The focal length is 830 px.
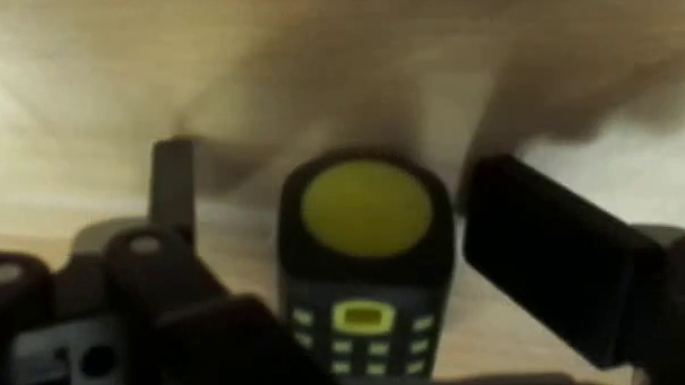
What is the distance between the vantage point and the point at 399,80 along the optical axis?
15.3 centimetres

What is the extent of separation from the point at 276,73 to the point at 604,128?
0.061 meters

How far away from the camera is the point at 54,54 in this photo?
147mm

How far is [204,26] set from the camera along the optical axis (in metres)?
0.145

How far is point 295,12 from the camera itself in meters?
0.144

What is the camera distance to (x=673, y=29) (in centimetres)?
14.8

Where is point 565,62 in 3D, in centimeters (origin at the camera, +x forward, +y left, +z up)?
(15.2, -3.8, 2.3)

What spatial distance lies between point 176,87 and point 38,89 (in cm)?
2.7

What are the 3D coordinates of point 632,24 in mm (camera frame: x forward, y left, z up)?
(147, -48, 28)

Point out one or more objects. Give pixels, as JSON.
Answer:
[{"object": "screw driver", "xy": [365, 257]}]

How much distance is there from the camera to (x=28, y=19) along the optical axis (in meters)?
0.143

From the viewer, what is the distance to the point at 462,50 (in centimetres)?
15.0

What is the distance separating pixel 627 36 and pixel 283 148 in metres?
0.063

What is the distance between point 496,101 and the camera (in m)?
0.156
